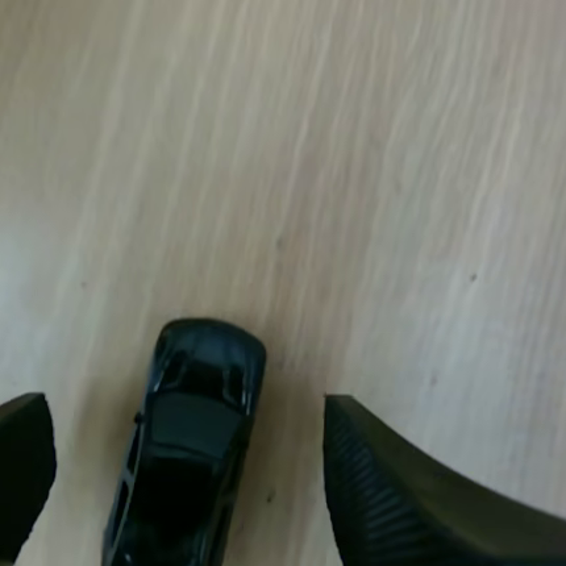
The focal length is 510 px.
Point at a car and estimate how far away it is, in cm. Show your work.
Pixel: (183, 461)
Edges: (130, 446), (240, 471)
Apparent size = sqrt((240 - 130)^2 + (471 - 446)^2) = 113 px
Actual size: about 2.6 cm
Depth = focal length * actual size / apparent size = 510 * 2.6 / 113 = 11.7 cm
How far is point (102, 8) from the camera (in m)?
0.14
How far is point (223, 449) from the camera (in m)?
0.11
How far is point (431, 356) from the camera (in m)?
0.13
